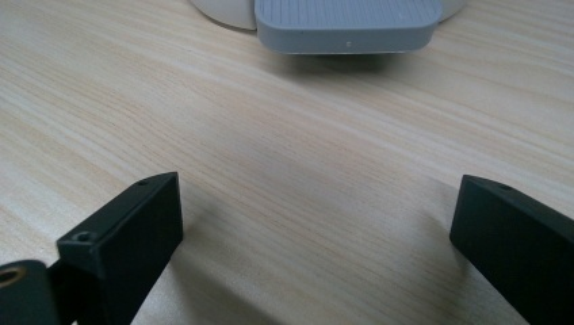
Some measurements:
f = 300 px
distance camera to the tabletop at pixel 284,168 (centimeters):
11.1
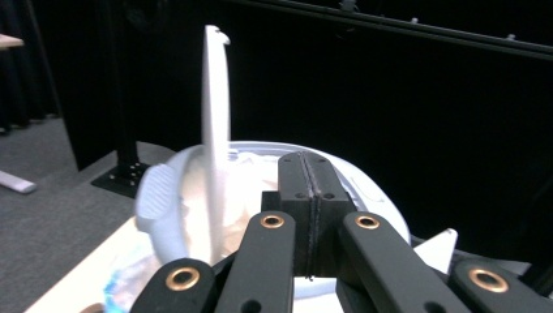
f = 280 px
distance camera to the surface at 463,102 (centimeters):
102.8
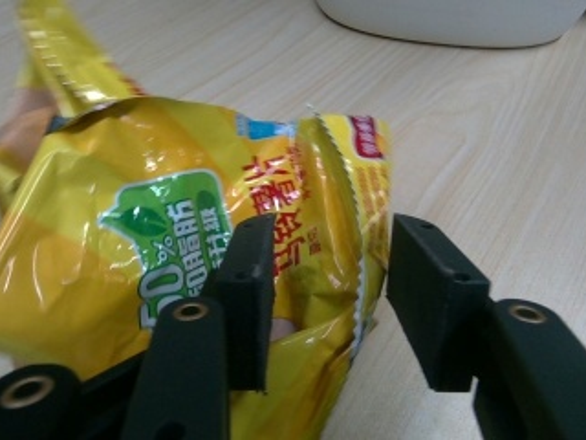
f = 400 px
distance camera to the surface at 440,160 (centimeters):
19.6
